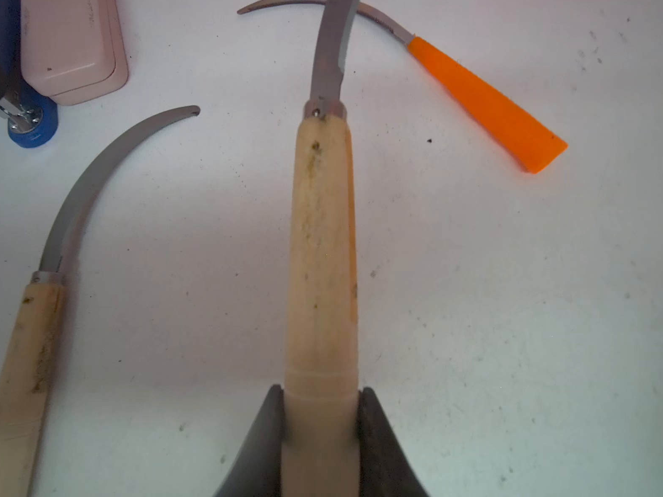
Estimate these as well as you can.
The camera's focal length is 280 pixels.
more distant: the surface at x=227, y=140 or the surface at x=201, y=405:
the surface at x=227, y=140
more distant: the surface at x=506, y=75 or the surface at x=135, y=482:
the surface at x=506, y=75
depth to the surface at x=177, y=71:
25 cm
the surface at x=217, y=143 distance from viewpoint:
23 cm
the surface at x=181, y=74 z distance from camera:
25 cm
